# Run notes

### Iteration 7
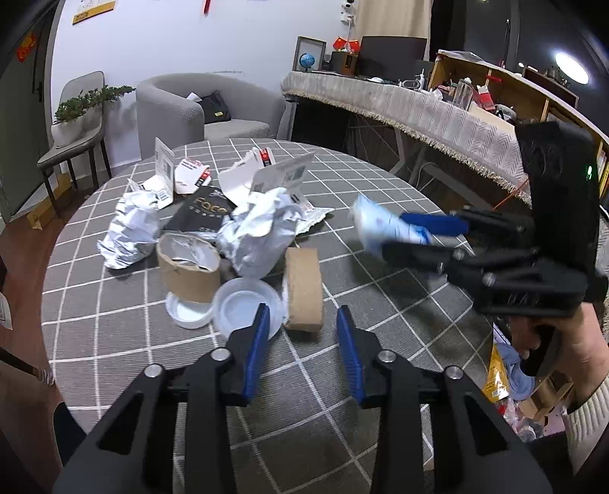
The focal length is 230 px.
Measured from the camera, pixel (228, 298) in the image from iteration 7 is 13.4 cm away.

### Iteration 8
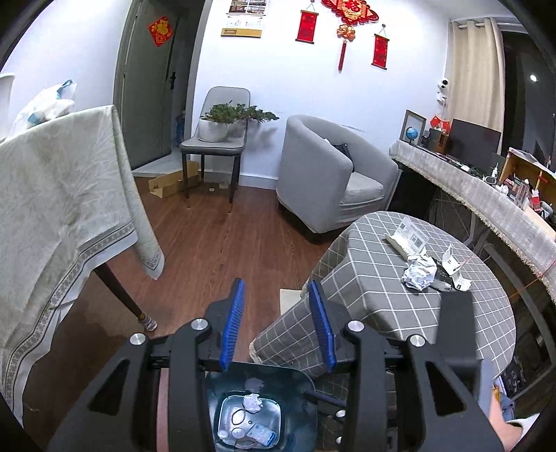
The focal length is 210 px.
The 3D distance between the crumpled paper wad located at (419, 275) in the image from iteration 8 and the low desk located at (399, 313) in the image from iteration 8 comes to 7.8 cm.
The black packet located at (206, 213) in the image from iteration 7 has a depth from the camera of 17.5 cm.
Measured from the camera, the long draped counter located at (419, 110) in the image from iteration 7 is 67.9 cm away.
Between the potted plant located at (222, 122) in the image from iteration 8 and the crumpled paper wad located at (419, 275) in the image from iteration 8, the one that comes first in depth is the crumpled paper wad.
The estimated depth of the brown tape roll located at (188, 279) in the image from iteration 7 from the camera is 11.7 cm.
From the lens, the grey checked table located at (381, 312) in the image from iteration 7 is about 15.3 cm away.
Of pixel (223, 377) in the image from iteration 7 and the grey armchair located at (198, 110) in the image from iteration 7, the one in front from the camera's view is pixel (223, 377) in the image from iteration 7.
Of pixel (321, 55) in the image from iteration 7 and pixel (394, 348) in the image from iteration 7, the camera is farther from pixel (321, 55) in the image from iteration 7.
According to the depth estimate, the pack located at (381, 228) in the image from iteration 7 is 13.7 cm from the camera.
